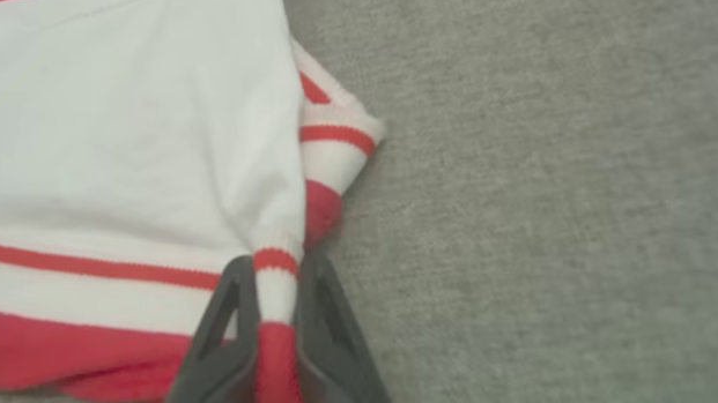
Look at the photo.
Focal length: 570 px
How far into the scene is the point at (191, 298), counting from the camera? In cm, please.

Approximately 10.1 cm.

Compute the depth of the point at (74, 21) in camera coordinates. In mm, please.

Approximately 151 mm.

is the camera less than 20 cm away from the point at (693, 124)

Yes.

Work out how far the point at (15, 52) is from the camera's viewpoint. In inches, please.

Approximately 5.8 in.

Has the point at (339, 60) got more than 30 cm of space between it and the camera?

No.

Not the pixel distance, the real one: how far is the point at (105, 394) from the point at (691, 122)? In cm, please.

Approximately 11.7 cm.

